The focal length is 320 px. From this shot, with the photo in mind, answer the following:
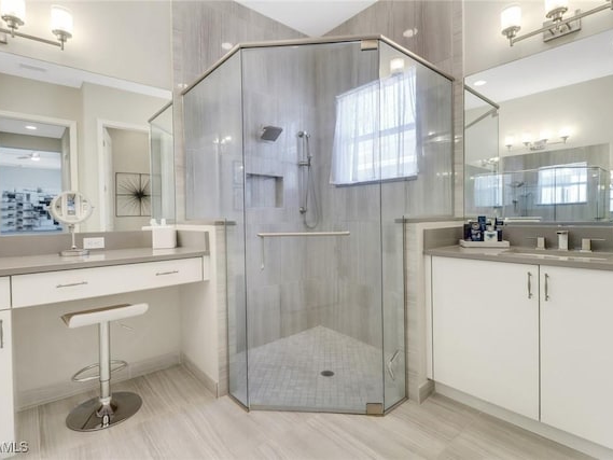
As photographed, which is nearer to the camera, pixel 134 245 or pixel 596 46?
pixel 596 46

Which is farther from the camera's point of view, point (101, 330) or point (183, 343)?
point (183, 343)

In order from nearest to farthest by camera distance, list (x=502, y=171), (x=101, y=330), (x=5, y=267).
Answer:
(x=5, y=267)
(x=101, y=330)
(x=502, y=171)

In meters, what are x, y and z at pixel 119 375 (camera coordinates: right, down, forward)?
(-1.28, 1.00, 2.18)

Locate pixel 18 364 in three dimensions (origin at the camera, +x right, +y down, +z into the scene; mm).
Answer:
(-1671, 781, 1831)

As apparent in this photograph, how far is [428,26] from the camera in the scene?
240cm

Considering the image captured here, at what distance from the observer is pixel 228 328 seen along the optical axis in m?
2.03

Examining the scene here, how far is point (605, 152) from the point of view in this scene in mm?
1783

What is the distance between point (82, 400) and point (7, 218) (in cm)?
118

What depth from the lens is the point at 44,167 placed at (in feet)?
6.25

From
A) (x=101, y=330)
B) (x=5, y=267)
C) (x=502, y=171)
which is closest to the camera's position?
(x=5, y=267)

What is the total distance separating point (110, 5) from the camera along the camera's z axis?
2.11 metres

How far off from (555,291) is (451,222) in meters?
0.78

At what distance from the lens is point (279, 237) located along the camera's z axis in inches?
93.1

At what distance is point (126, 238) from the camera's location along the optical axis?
7.29ft

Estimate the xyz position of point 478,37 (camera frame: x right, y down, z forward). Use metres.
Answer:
(1.14, -1.27, 2.16)

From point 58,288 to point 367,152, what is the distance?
1865 mm

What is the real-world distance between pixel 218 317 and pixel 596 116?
2450 mm

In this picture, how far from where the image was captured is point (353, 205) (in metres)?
2.20

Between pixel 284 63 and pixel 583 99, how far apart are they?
5.82ft

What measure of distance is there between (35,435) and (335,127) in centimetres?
249

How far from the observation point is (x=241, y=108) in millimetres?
2183

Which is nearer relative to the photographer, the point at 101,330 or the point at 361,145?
the point at 101,330
